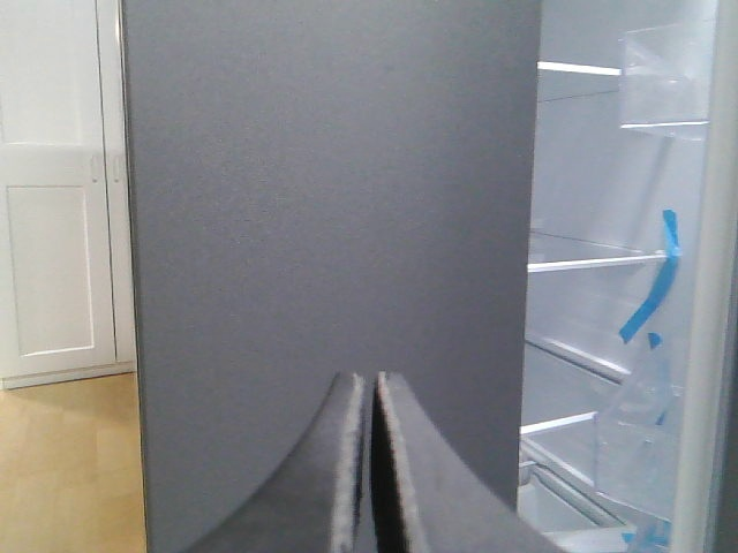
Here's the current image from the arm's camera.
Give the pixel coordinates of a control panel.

Control panel not visible.

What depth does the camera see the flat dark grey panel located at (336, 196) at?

Around 572 millimeters.

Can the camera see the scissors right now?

No.

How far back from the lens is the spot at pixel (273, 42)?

Around 528 millimeters.

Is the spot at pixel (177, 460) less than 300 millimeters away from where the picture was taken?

No.

